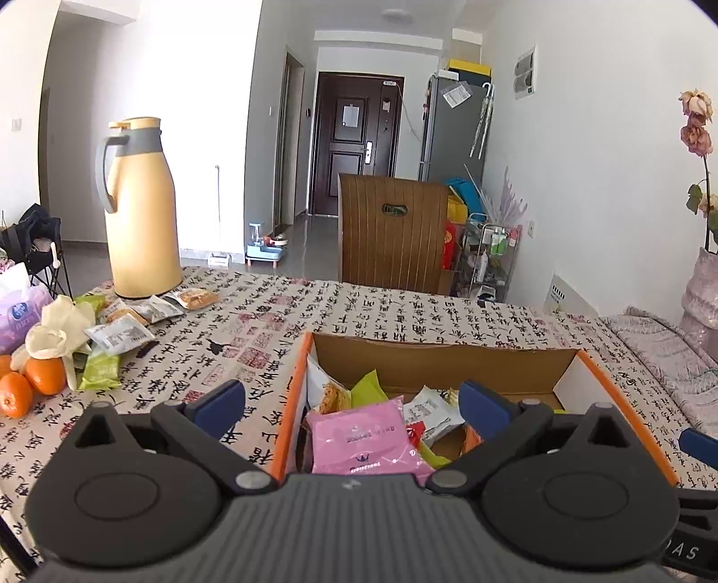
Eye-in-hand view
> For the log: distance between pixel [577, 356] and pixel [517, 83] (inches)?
Looks like 89.8 in.
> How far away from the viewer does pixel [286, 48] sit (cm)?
About 261.7 cm from the camera.
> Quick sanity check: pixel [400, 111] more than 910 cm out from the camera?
No
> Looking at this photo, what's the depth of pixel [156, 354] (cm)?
It's 36.7 cm away.
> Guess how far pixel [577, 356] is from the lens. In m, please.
The camera is 0.333 m from pixel [577, 356].
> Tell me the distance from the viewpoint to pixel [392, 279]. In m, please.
I'd say 1.156 m.
